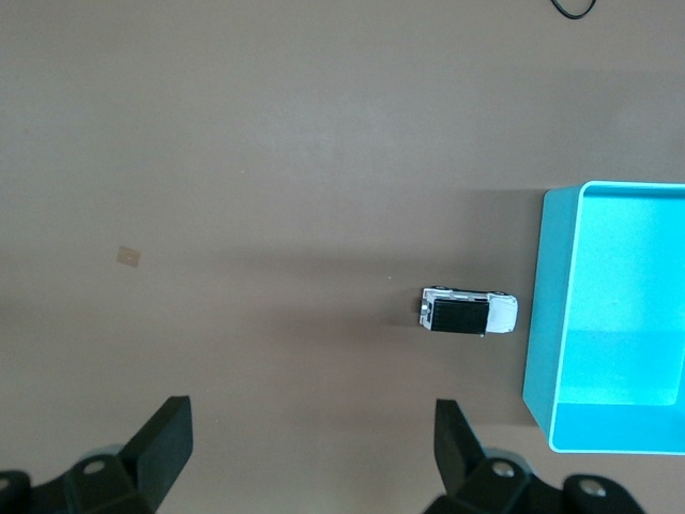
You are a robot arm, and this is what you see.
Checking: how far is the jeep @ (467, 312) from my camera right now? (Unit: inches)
20.4 inches
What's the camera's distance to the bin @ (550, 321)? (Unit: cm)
50.3 centimetres
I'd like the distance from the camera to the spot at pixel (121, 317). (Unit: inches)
22.5 inches
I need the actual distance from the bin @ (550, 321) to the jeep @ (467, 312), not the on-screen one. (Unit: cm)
10.0 centimetres
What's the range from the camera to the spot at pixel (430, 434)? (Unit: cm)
59.8 centimetres
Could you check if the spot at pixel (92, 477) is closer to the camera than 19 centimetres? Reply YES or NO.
YES
